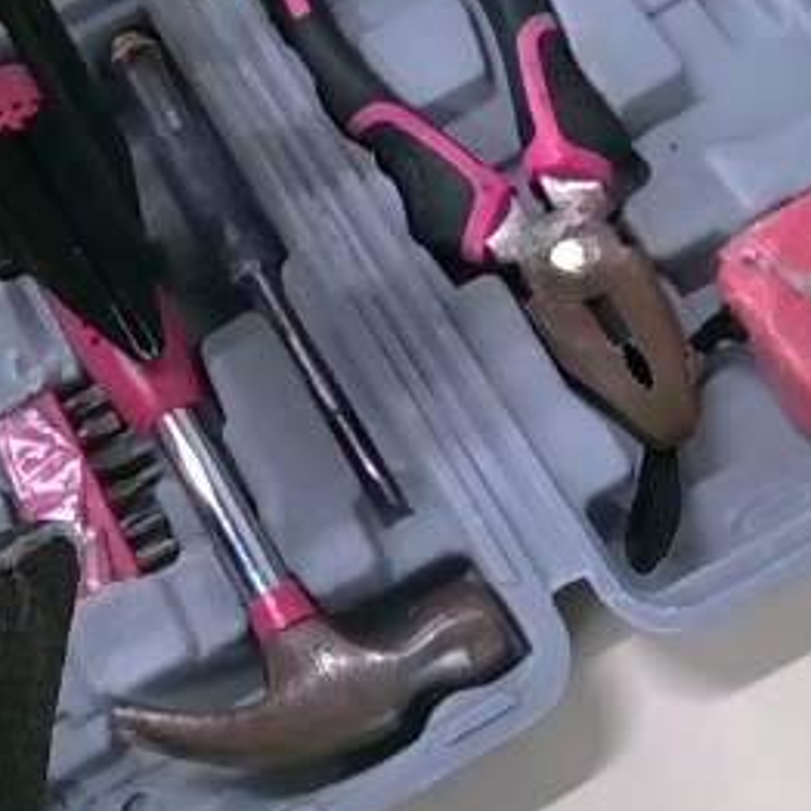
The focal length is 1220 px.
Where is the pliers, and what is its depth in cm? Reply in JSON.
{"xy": [592, 289], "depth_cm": 25.0}
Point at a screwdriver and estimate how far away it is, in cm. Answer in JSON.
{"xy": [208, 187], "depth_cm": 27.5}
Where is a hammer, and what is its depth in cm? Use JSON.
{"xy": [338, 698], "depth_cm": 23.0}
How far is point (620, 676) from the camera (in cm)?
23.9
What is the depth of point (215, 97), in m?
0.27
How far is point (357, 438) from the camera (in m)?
0.25
